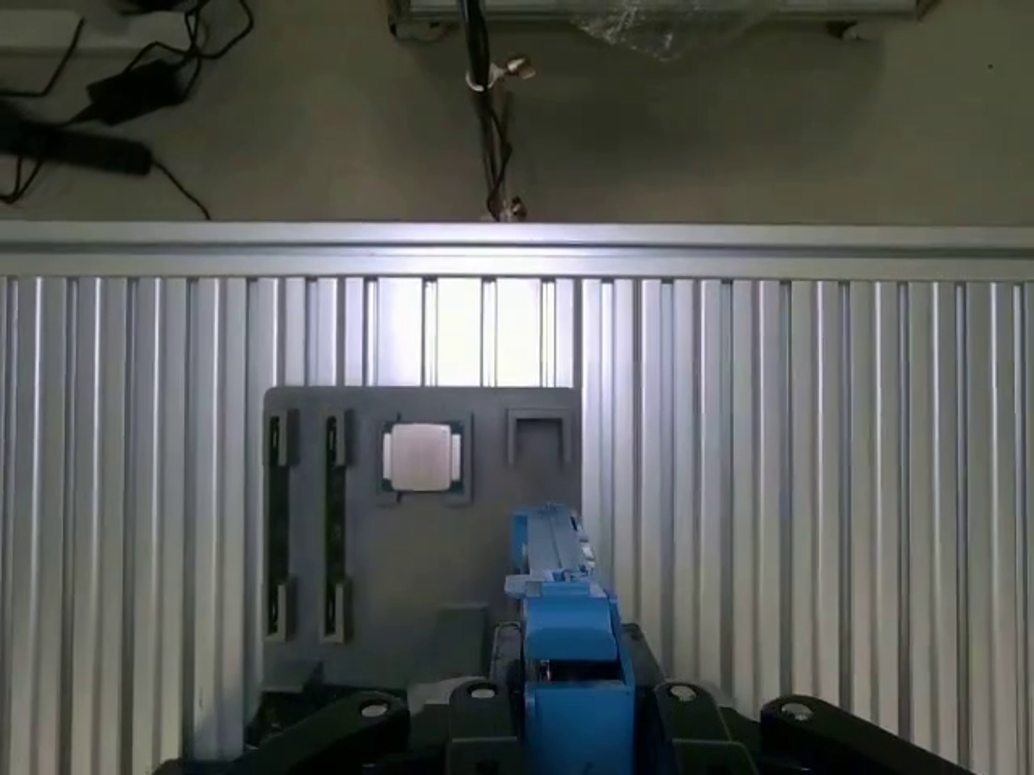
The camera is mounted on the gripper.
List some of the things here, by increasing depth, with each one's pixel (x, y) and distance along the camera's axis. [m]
gray plastic board: [361, 573]; 0.409 m
black power adapter: [142, 89]; 1.254 m
black power strip: [133, 157]; 1.261 m

